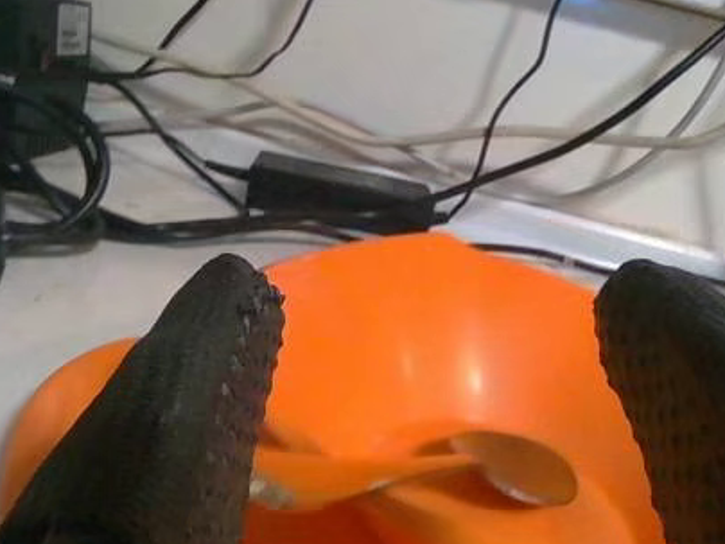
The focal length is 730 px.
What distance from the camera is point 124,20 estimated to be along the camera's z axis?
55.2cm

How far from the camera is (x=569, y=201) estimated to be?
1.842ft

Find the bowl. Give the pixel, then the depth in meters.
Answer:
[469, 359], 0.287 meters

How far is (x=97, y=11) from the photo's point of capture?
0.55 metres

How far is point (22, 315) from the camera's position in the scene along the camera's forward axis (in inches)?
12.29

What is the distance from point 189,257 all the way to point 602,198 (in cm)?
32.6

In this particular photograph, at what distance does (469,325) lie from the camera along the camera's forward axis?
0.29 meters

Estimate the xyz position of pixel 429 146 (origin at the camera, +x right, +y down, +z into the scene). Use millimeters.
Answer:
(52, -94, 544)

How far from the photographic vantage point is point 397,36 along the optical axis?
1.742 feet

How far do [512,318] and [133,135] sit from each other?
376mm

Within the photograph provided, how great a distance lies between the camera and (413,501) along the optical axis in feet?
0.48

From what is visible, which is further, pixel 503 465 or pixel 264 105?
pixel 264 105

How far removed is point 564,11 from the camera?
1.676 feet

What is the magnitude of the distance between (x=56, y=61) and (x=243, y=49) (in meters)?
0.13

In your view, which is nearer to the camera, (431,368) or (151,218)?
(431,368)

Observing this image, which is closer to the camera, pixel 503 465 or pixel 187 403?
pixel 187 403

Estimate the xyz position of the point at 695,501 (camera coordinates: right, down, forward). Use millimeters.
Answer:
(35, 24, 75)

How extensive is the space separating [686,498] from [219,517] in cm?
4.9
